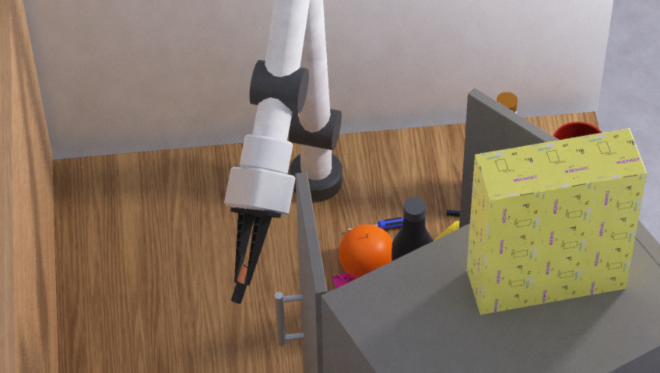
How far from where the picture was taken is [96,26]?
2926mm

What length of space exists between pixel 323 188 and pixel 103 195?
1.094 feet

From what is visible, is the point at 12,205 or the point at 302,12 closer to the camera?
the point at 12,205

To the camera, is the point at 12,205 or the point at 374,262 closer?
the point at 12,205

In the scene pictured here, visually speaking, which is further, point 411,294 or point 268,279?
point 268,279

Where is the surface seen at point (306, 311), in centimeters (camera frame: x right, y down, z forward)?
(-3.0, 15.6, 254.4)

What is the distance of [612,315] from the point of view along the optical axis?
7.546 feet

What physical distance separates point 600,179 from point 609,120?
207.4cm

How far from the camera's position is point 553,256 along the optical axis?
2240 millimetres

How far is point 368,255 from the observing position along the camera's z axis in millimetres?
2918

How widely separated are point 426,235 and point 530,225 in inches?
24.94

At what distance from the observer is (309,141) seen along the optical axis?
2.963m

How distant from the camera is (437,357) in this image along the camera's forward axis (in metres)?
2.269

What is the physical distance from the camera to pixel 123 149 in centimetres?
315.4

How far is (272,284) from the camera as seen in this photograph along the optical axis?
297.3cm

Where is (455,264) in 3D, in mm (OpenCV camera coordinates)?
(144, 90, 2345)

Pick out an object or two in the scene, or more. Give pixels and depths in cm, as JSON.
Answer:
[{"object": "box", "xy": [554, 220], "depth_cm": 218.5}]

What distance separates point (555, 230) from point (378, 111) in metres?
0.973
